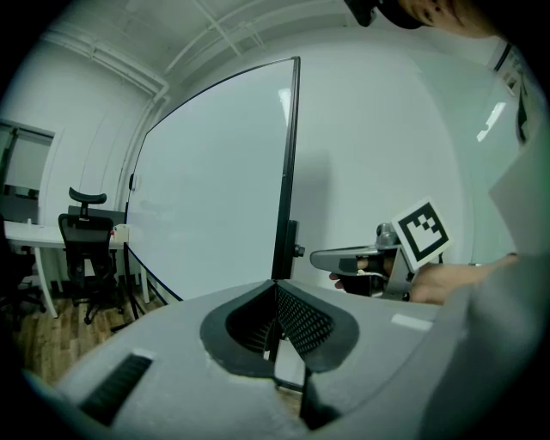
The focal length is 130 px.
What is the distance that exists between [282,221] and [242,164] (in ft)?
0.550

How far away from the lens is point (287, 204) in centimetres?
24.6

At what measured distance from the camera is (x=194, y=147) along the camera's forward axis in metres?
0.370

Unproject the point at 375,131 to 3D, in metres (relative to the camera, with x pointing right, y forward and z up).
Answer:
(0.496, 0.478, 0.431)

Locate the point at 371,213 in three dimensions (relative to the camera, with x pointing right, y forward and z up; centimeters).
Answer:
(40.0, 47.2, 1.7)

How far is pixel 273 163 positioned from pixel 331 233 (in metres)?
0.401

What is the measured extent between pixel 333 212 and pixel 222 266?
0.469 m

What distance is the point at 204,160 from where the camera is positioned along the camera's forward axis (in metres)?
0.343

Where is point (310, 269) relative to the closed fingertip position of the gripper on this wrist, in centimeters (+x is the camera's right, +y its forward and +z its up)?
(14.6, 43.4, -17.7)

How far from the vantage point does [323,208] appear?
0.548 m

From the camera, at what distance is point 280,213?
246 mm

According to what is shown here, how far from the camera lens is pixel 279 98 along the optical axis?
10.77 inches

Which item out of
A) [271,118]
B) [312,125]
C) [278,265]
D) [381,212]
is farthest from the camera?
[312,125]

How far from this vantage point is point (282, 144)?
0.850ft

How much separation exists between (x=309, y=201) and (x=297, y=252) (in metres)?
0.384

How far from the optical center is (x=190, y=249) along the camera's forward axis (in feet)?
1.107

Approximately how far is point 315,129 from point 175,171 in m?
0.679

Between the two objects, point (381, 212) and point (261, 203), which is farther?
point (381, 212)

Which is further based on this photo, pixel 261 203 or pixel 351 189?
pixel 351 189

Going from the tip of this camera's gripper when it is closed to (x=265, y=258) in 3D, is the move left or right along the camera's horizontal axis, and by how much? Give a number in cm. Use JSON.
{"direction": "left", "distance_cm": 3.0}

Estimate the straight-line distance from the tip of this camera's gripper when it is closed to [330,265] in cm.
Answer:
9.9

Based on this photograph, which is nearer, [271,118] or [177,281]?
[271,118]

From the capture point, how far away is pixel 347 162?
20.61 inches

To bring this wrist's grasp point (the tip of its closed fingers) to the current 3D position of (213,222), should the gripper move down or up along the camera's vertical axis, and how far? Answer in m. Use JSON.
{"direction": "up", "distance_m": 0.042}

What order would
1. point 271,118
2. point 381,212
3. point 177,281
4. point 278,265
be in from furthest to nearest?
1. point 381,212
2. point 177,281
3. point 271,118
4. point 278,265

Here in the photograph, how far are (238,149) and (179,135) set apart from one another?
1.292 ft

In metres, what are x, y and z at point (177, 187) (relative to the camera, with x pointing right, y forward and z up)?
(-0.342, 0.383, 0.104)
